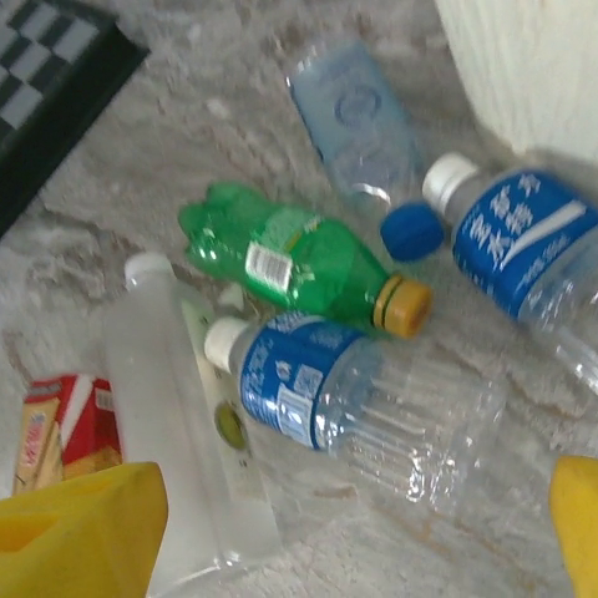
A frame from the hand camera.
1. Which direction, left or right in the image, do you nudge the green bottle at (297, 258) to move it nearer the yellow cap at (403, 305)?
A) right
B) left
A
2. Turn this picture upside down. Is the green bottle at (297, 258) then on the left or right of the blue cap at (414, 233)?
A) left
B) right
B
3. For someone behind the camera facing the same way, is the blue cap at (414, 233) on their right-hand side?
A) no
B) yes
B
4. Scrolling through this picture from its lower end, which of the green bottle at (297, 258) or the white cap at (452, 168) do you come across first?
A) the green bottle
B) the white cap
A
